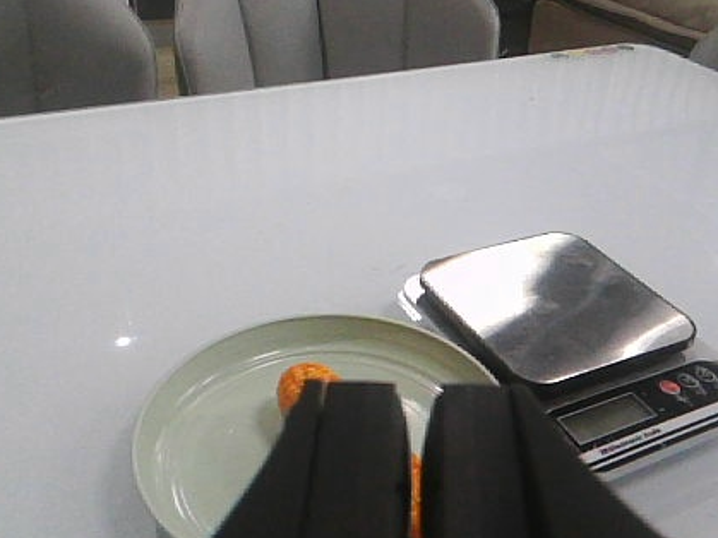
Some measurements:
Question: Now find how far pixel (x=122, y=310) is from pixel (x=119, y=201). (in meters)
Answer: Straight line: 0.163 meters.

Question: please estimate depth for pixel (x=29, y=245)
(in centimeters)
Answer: Estimated at 65.3 centimeters.

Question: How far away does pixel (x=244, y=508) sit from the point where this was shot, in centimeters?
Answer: Estimated at 8.6 centimeters.

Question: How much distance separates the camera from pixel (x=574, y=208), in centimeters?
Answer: Estimated at 72.6 centimeters.

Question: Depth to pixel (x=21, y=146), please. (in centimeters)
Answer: Somewhere near 80.2 centimeters.

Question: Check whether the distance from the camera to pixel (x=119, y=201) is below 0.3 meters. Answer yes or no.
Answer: no

